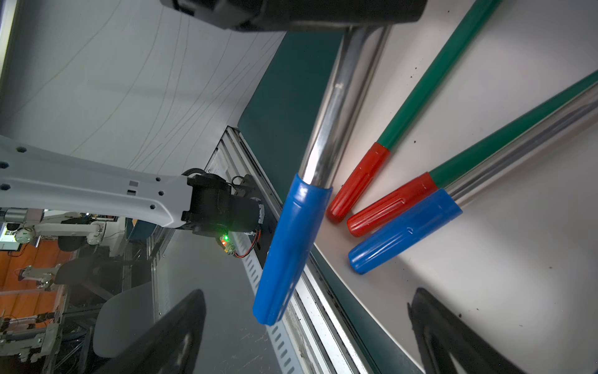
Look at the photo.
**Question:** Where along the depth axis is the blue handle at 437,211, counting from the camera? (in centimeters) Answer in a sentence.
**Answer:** The camera sees the blue handle at 437,211 at a depth of 18.4 centimeters.

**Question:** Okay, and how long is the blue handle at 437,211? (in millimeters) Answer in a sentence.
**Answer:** Taking its longest dimension, the blue handle at 437,211 measures about 110 millimeters.

